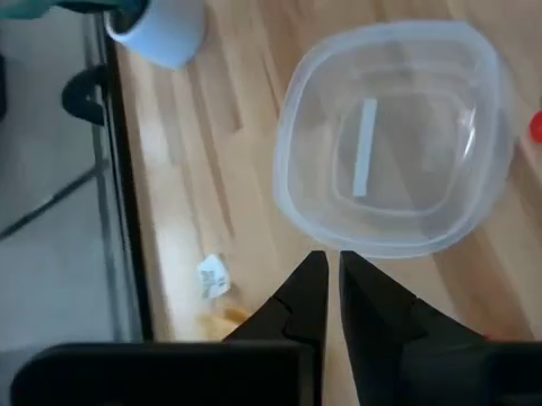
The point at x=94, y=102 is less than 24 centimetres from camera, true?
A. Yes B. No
B.
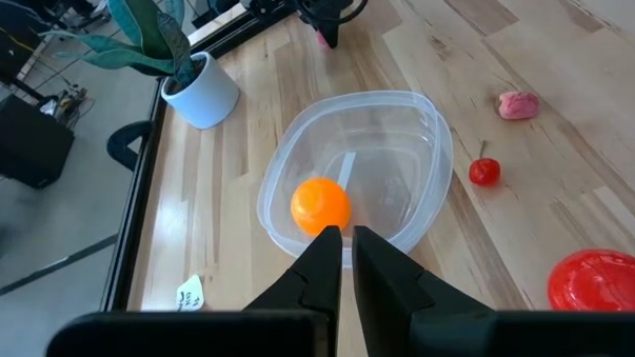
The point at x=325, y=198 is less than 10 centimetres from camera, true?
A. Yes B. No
B.
